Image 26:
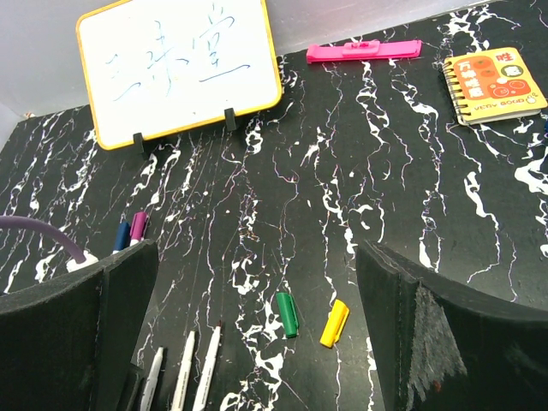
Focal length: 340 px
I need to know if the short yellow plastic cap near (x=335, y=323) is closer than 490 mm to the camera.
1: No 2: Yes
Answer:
2
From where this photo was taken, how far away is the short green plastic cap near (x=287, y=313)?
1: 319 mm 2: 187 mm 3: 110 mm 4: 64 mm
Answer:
1
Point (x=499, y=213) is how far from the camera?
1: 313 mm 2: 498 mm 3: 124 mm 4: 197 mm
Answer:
1
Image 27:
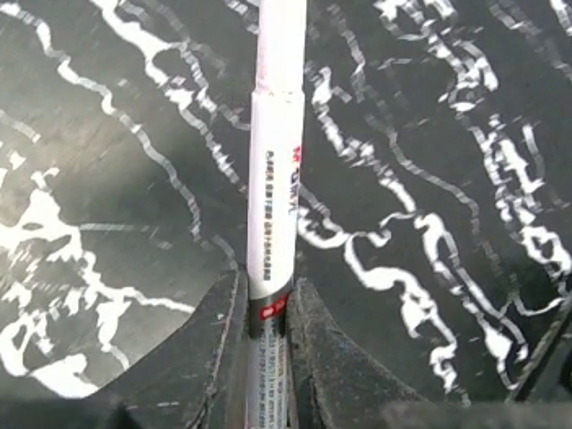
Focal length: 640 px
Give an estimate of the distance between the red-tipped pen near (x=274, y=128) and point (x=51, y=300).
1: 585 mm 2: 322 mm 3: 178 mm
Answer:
3
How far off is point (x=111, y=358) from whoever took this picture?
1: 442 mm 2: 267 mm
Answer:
2
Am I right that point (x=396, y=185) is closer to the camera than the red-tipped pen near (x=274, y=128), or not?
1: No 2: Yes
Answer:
1
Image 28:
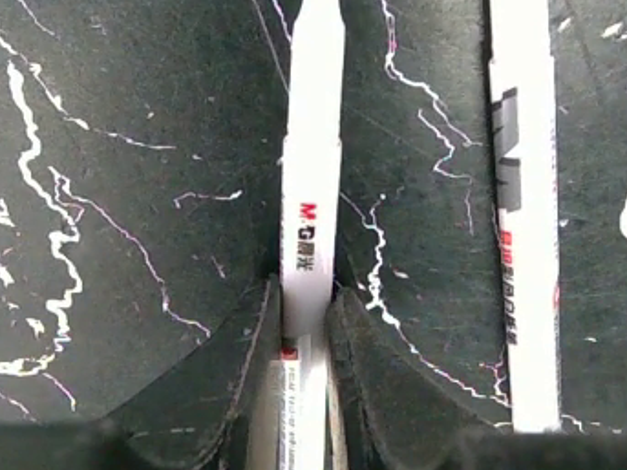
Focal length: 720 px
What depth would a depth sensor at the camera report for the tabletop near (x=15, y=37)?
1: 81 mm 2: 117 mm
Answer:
2
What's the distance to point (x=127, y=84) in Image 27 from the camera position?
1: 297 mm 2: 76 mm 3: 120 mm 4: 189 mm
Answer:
1
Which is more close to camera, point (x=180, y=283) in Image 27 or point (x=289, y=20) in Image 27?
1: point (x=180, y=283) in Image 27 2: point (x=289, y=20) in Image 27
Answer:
2
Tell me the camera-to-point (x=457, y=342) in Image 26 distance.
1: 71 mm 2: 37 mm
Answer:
1
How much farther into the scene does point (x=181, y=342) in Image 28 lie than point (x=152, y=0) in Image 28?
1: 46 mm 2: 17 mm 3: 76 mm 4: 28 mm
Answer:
1
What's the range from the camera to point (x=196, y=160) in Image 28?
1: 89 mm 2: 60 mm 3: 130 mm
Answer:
3
